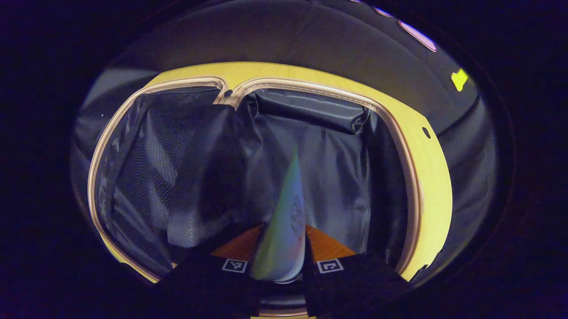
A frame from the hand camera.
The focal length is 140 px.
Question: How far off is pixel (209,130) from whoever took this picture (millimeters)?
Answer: ~111 millimeters

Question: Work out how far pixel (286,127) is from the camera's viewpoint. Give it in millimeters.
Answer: ~199 millimeters

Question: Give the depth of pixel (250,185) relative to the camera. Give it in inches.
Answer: ~6.4 inches

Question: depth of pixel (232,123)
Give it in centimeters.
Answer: ~12.9 centimeters

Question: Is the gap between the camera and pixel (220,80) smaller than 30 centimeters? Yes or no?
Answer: yes

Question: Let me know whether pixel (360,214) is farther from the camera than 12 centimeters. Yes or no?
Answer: yes

